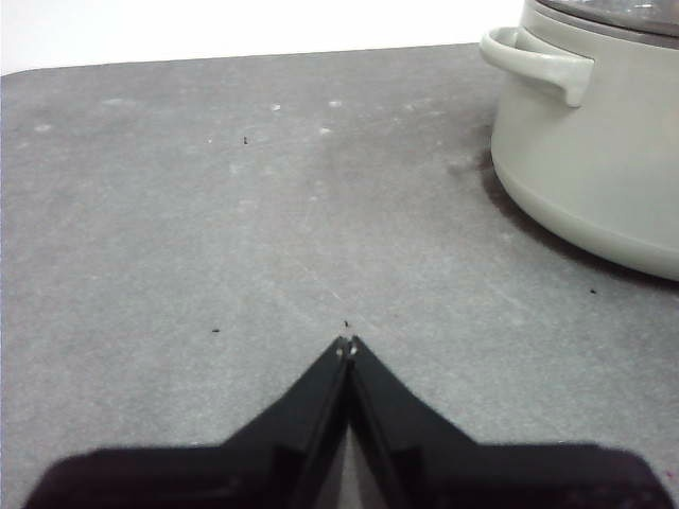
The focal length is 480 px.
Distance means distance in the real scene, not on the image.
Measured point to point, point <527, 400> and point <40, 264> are 12.1 in apart.
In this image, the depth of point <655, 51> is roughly 8.7 in.
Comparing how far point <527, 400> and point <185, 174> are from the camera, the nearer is point <527, 400>.
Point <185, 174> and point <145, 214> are 2.5 in apart.
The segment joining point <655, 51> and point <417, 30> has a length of 20.9 in.
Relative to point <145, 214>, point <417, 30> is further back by 13.1 in.
